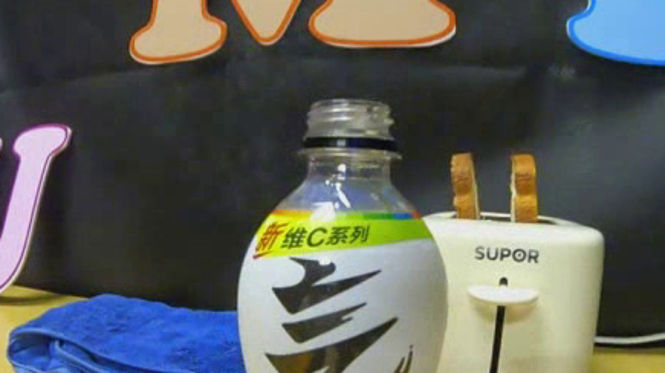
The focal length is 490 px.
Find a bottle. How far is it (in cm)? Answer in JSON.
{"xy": [341, 278], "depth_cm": 12.3}
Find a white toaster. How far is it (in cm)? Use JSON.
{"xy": [525, 266], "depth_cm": 25.9}
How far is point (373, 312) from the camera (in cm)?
12.4
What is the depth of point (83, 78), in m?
0.61
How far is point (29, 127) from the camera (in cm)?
63.8
